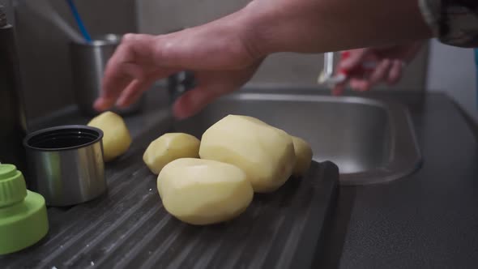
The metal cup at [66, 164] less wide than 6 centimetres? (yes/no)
no
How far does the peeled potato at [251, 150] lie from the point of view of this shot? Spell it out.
sixty-one centimetres
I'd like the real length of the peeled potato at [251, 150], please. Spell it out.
eight centimetres
